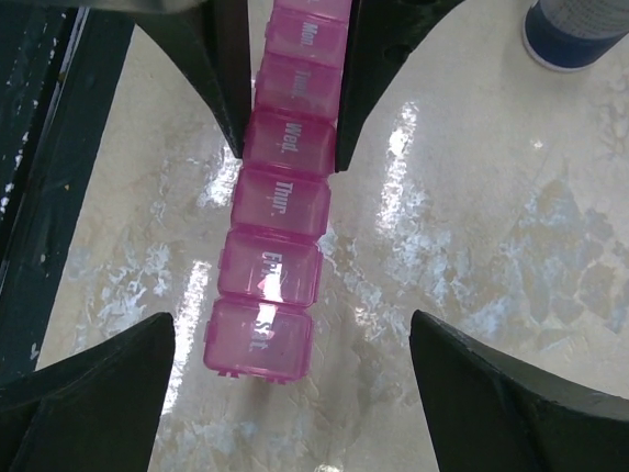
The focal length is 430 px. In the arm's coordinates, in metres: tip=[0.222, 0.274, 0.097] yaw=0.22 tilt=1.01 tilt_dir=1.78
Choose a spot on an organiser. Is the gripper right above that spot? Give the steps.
Organiser: pixel (258, 335)
Going straight down, the gripper lands at: (291, 322)
Error right in the image: about -0.012 m
Error up in the image: about -0.005 m
Image right, in the arm's axes = (cos(yaw), sin(yaw)) = (cos(0.22), sin(0.22)) = (0.976, 0.218)
Image up, in the arm's axes = (-sin(yaw), cos(yaw)) = (-0.218, 0.976)
Move = error right * image right + error up * image up = -0.012 * (0.976, 0.218) + (-0.005) * (-0.218, 0.976) = (-0.011, -0.007) m
New position = tip + move = (0.222, 0.274) + (-0.011, -0.007) = (0.211, 0.267) m
Distance to move = sqrt((-0.011)^2 + (-0.007)^2) = 0.013 m
Lined up (within 0.02 m)? 0.013 < 0.02, so yes
